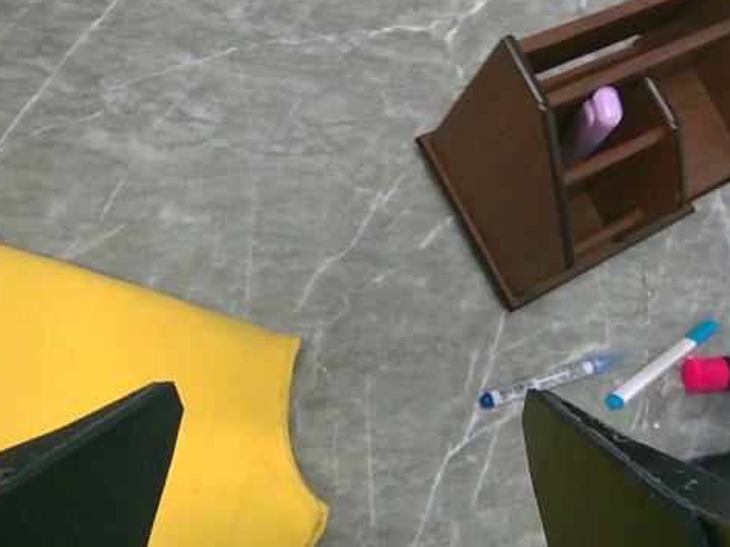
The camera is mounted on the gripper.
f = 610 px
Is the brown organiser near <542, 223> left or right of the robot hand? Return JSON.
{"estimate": "right"}
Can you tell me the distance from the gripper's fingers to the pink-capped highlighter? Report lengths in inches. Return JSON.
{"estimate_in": 11.2}
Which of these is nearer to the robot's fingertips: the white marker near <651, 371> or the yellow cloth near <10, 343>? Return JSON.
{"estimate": "yellow cloth"}
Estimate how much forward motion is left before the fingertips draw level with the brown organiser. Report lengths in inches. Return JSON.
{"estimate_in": 8.1}
